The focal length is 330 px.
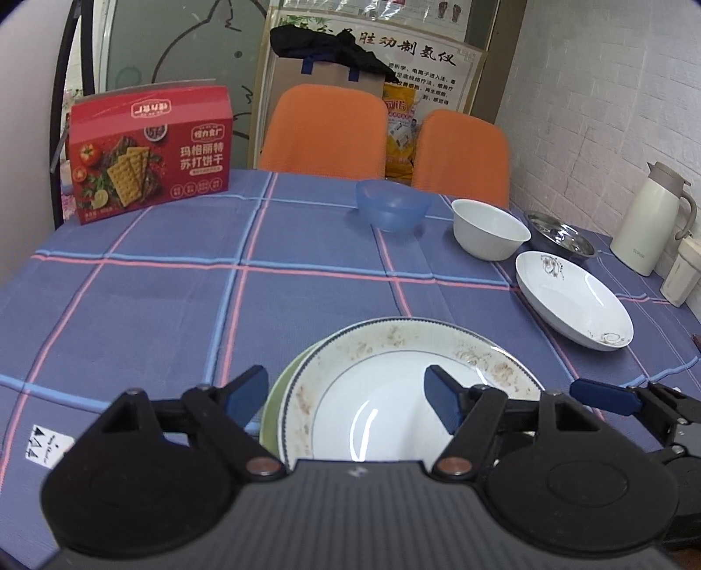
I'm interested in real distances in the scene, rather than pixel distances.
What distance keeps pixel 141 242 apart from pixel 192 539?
34.3 centimetres

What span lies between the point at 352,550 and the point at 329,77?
1260 millimetres

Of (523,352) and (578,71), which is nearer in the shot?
(523,352)

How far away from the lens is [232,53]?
1.04 meters

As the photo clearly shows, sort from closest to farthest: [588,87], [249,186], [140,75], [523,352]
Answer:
1. [523,352]
2. [249,186]
3. [588,87]
4. [140,75]

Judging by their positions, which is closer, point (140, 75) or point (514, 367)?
point (514, 367)

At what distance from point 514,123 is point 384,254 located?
123.1cm

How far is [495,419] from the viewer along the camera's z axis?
7.4 cm

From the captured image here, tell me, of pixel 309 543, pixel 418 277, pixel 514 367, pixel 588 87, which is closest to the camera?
pixel 309 543

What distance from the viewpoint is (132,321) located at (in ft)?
0.69

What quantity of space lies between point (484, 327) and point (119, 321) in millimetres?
319

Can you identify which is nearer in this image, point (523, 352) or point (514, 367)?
point (514, 367)

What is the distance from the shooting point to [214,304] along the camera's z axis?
246mm

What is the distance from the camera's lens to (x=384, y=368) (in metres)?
0.21

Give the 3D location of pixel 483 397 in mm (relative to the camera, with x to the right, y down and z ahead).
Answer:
(39, 34, 94)

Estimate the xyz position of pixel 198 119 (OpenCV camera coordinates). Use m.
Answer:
(-0.208, -0.219, 0.336)

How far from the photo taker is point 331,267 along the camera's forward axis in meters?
0.32

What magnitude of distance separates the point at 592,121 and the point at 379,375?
3.548 ft

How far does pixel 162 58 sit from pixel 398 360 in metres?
1.61

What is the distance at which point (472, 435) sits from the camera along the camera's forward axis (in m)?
0.07

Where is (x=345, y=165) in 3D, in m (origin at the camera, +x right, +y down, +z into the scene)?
(-0.046, -0.363, 0.893)

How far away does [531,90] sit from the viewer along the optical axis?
102.5 centimetres

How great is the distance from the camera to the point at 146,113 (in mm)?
291
